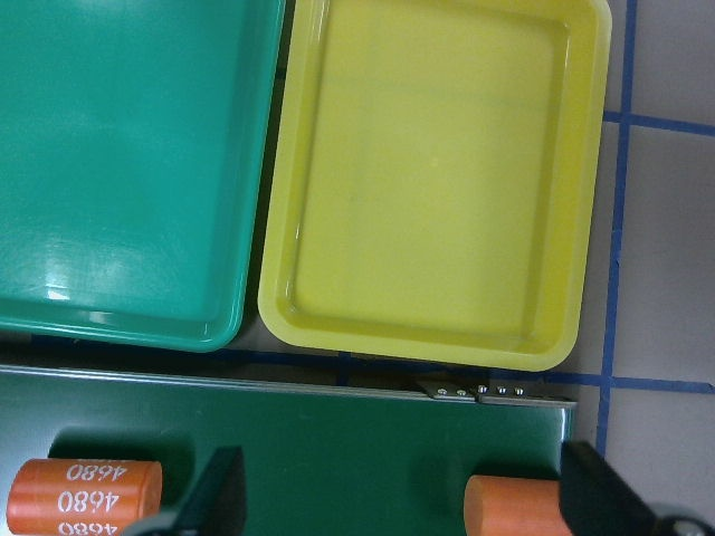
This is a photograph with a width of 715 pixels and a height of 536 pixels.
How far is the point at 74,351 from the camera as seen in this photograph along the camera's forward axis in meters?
0.405

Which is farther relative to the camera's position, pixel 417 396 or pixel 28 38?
pixel 28 38

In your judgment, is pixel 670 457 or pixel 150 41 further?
pixel 670 457

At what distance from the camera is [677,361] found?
47.2 centimetres

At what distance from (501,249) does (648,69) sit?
0.711 feet

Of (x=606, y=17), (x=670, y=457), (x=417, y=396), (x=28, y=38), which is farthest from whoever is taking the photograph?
(x=670, y=457)

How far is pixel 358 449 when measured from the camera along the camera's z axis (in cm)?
37.2

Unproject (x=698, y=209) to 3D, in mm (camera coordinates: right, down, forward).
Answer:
(311, -54, 476)

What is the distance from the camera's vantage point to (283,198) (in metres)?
0.405

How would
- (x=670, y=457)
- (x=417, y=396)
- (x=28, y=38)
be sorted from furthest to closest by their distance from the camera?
(x=670, y=457), (x=28, y=38), (x=417, y=396)

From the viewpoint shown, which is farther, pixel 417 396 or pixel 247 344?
pixel 247 344

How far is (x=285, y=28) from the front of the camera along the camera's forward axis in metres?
0.432

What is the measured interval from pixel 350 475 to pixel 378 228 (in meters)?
0.196

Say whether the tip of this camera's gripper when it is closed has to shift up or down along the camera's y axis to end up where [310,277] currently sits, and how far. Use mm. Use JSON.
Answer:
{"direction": "up", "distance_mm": 50}

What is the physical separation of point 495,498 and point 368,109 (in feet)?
1.041

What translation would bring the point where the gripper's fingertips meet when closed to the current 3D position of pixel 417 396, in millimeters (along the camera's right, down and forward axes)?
(30, 36, 217)

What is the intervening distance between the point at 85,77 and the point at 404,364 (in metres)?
0.350

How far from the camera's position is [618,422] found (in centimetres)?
46.5

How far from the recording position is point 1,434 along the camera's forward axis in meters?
0.349

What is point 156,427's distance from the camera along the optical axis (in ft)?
1.178

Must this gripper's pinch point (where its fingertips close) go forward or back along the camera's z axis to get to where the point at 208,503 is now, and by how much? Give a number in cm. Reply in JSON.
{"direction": "back", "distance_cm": 4.5}

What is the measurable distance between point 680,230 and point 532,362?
19.5 cm

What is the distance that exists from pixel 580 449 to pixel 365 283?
30.9 centimetres

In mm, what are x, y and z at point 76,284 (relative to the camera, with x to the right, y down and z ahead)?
(-225, 13, 411)

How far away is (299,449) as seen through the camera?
0.367 meters

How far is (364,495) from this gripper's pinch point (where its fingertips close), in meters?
0.237

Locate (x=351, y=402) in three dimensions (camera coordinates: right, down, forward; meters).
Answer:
(-0.006, 0.096, 0.371)
